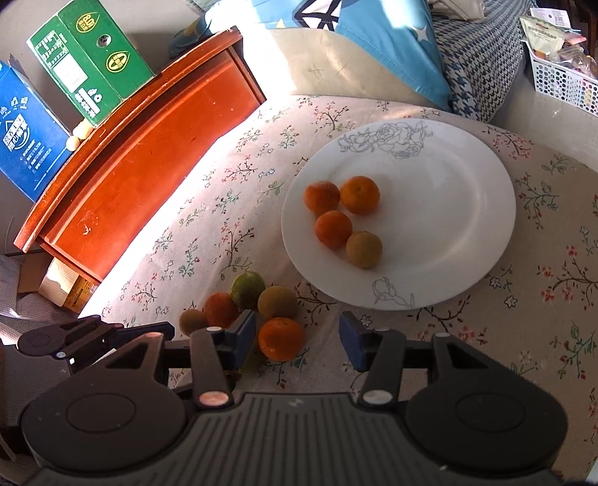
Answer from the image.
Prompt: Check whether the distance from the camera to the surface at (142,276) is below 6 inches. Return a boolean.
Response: false

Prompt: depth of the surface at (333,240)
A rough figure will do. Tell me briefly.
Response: The surface at (333,240) has a depth from the camera of 8 inches.

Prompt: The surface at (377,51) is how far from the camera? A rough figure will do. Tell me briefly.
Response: In this image, the depth of the surface at (377,51) is roughly 9 inches.

